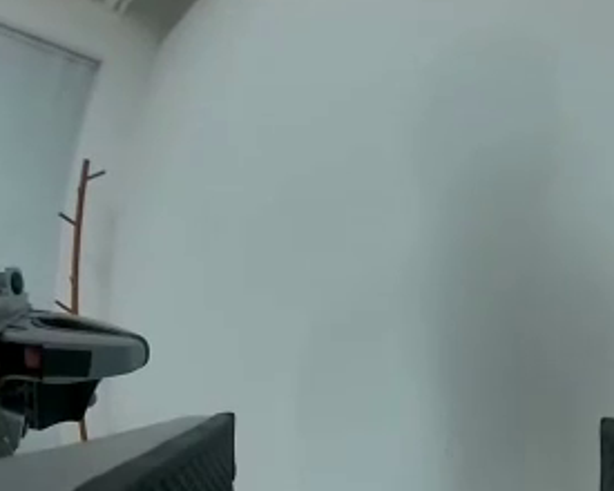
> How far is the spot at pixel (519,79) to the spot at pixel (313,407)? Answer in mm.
Around 604 mm, point to point.
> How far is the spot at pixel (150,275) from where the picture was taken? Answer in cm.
It's about 115.9 cm away.
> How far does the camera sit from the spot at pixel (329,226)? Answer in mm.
The camera is 584 mm from the spot at pixel (329,226).
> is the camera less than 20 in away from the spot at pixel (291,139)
No.
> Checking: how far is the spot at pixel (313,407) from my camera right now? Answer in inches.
The depth is 21.8 in.
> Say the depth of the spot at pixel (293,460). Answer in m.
It's roughly 0.571 m from the lens.
